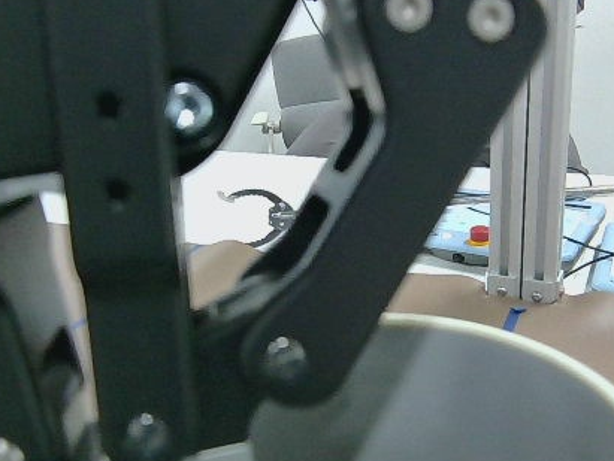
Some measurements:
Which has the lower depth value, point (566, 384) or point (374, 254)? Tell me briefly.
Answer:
Point (374, 254) is the nearer one.
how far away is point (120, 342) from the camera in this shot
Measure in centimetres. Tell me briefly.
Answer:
It's 8.4 cm away.
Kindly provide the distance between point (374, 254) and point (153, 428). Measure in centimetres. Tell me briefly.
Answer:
Roughly 3.6 cm in a straight line.
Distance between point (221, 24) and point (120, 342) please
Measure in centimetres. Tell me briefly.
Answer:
I get 4.0 cm.
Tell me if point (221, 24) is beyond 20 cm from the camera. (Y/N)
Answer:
N
